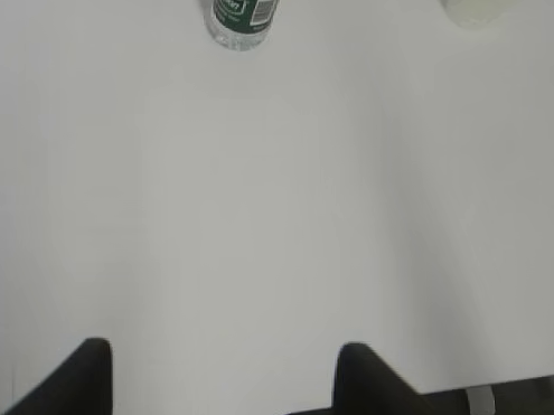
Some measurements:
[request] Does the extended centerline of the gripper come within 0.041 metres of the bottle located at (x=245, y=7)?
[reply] no
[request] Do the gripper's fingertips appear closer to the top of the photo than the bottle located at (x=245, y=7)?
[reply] No.
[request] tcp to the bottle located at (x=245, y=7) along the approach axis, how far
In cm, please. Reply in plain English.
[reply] For the fingertips to be even with the bottle located at (x=245, y=7), the arm must advance 39.8 centimetres.
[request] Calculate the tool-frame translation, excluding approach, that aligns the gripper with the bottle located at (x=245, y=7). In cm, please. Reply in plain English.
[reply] Aligning the claw with the bottle located at (x=245, y=7) in the tool frame takes 1.7 centimetres to the right and 7.3 centimetres up.
